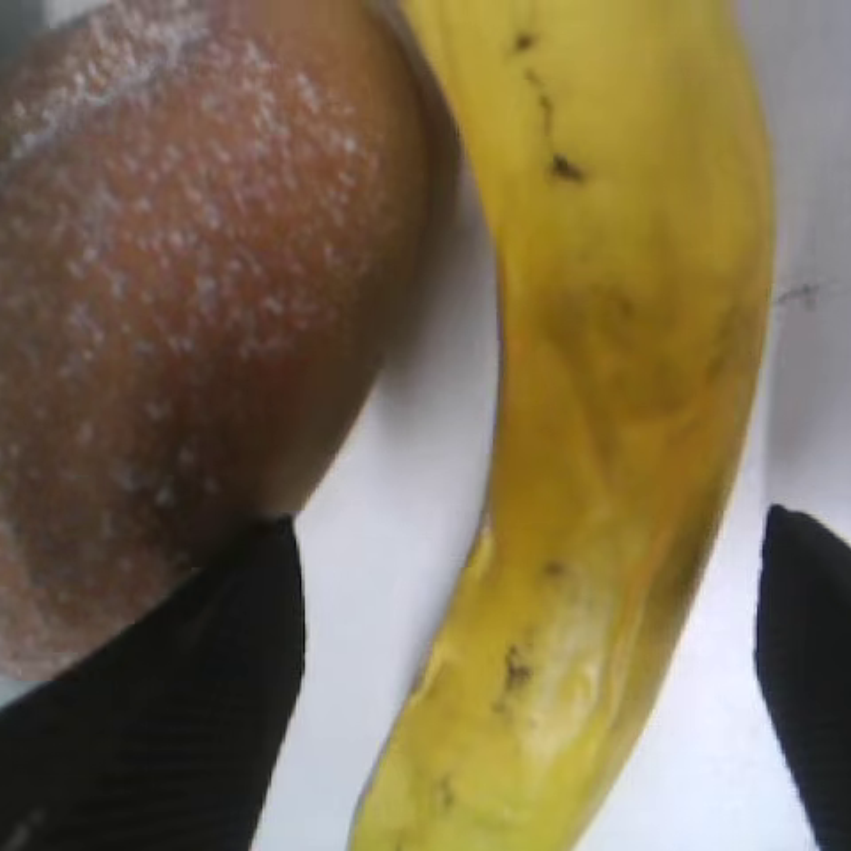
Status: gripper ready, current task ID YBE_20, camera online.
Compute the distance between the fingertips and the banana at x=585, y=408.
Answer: 1.1 inches
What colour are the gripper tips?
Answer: Black
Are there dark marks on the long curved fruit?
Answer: Yes, it has several dark marks on its skin.
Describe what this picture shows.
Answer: A close-up shows a banana beside a rounded brown object with white specks, on a pale surface, with two black gripper tips at the lower edges.
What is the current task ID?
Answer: YBE_20
